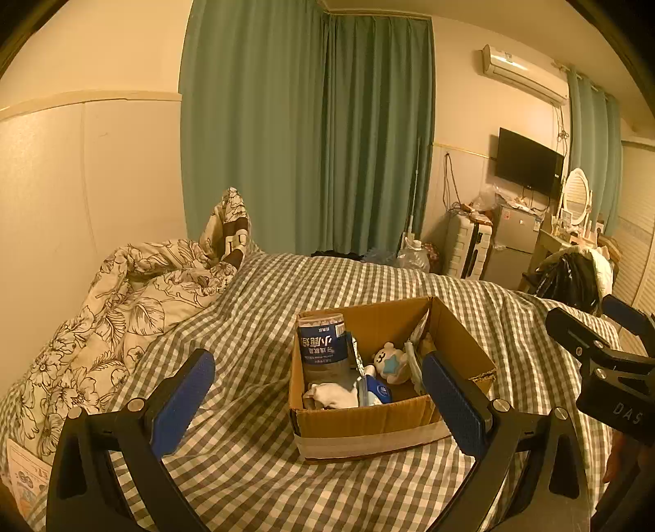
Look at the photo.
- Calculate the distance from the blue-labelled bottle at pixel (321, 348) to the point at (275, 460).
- I'd say 15.5 centimetres.
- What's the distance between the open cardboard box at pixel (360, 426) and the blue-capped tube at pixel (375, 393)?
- It comes to 9.0 centimetres.
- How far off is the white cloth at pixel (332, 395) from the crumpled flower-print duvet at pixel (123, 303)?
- Roughly 45.3 centimetres.
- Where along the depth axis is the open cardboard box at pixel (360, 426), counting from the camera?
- About 20.2 centimetres.
